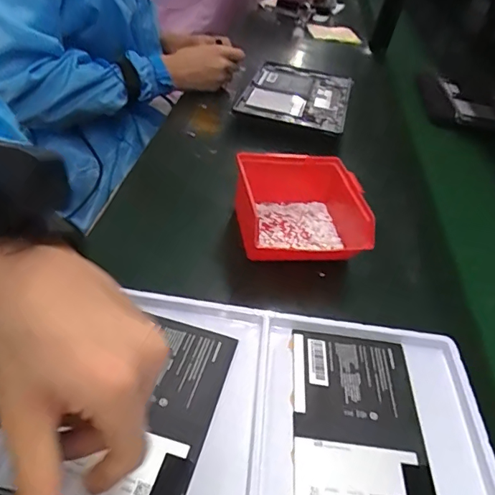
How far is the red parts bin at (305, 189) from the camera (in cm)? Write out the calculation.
Endpoints: (235, 211), (372, 212)
Actual size ≈ 14.7 cm
Size in the image = sqrt((372 - 235)^2 + (212 - 211)^2) = 137 px
Focal length ≈ 470 px
Distance = focal length * actual size / size in the image = 470 * 14.7 / 137 = 50.4 cm
